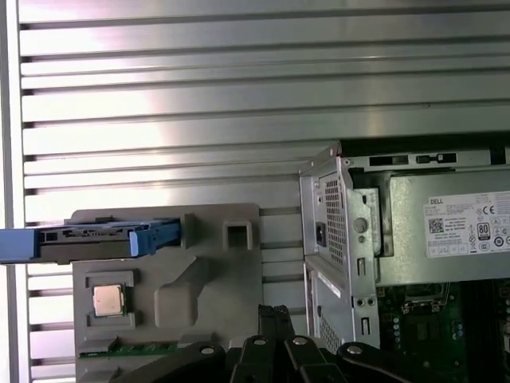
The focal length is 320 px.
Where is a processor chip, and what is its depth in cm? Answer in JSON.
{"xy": [108, 301], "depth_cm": 34.6}
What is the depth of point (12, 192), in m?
0.37
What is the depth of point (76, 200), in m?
0.37
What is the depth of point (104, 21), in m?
0.38
